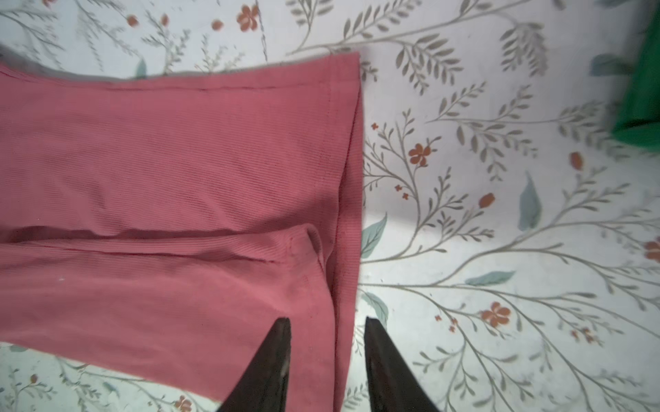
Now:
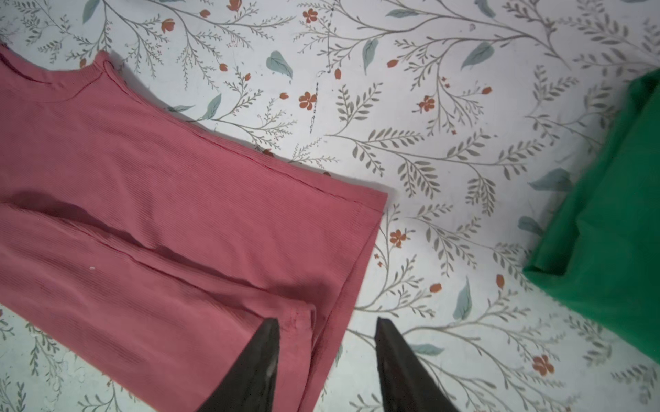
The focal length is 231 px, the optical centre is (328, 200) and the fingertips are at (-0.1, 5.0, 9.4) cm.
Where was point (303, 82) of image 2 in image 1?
out of view
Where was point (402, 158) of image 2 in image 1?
[397, 44]
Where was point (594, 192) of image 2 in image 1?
out of view
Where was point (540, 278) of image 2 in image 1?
[642, 135]
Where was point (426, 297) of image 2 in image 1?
[477, 216]
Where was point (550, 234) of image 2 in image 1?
[647, 65]
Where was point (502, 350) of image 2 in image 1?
[596, 248]
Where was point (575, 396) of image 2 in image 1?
out of view
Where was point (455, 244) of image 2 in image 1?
[501, 133]
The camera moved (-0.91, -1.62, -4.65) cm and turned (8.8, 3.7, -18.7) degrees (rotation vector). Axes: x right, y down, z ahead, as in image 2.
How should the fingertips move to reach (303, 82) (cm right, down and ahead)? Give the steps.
Same point in image 1: out of view, so can't triangulate
Estimated depth: about 21.8 cm
Right of the camera: about -2.3 cm
Down from the camera: about -10.4 cm
Offset = (right, down, depth) - fingertips = (-2.3, -10.4, 21.8) - (-0.1, 5.0, 9.4) = (-2.2, -15.4, 12.4) cm
Is that point where the fingertips would close? no
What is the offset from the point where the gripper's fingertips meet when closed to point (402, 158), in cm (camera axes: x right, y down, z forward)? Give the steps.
Same point in image 1: (397, 44)
Lens distortion: small, but non-square pixels can throw off triangulation
Estimated depth: about 20.2 cm
Right of the camera: about 6.5 cm
Down from the camera: about -3.5 cm
Offset = (right, down, depth) - fingertips = (6.5, -3.5, 20.2) - (-0.1, 5.0, 9.4) = (6.6, -8.5, 10.8) cm
Is that point where the fingertips would close? no
